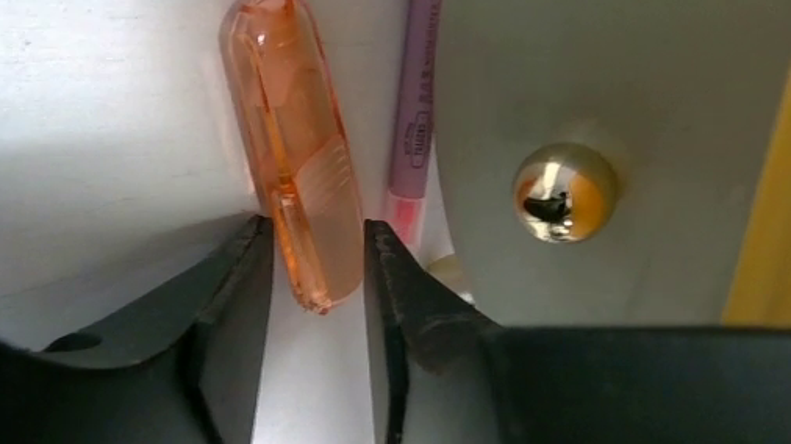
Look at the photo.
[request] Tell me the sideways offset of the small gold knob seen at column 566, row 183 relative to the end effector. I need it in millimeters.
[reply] Right: 55 mm
